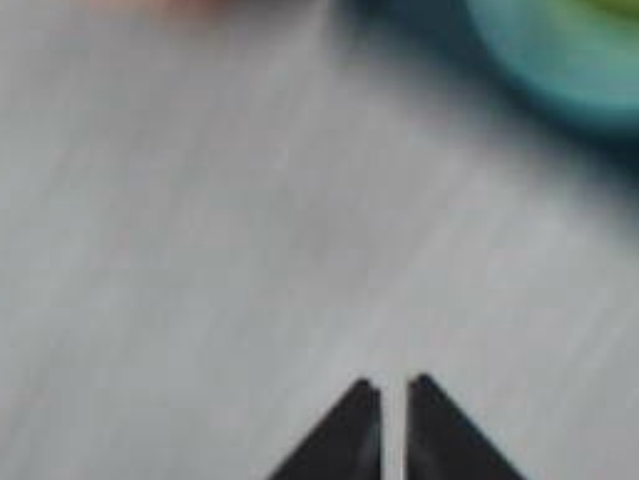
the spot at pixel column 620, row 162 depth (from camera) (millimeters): 384
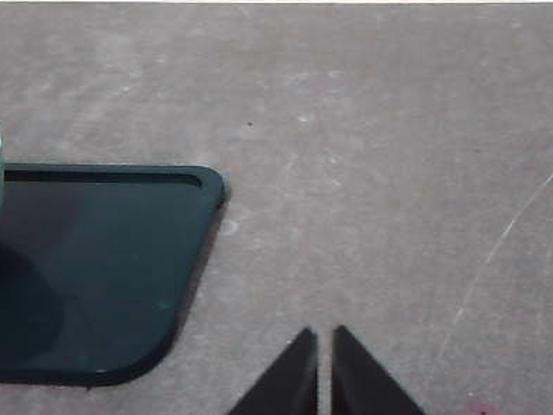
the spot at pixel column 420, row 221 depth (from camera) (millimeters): 345
